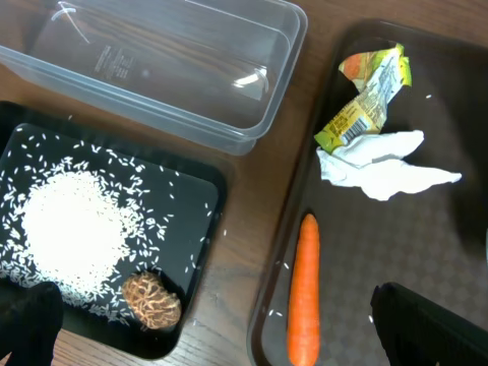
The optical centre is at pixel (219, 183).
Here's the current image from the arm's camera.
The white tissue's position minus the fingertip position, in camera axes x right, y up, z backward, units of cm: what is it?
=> (14.4, 5.1, -23.0)
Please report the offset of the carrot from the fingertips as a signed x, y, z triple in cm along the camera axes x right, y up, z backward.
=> (8.1, -6.8, -21.9)
